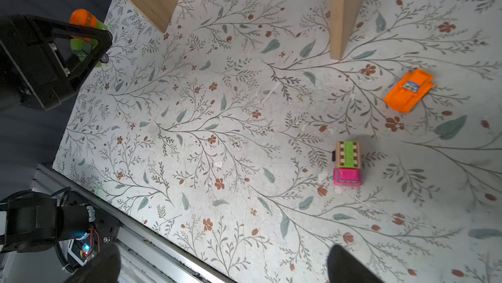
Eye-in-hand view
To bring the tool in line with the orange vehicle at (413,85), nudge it right.
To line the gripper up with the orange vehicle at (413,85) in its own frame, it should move 8.4in to the right and 1.2in up.
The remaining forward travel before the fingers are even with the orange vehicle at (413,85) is 6.6in.
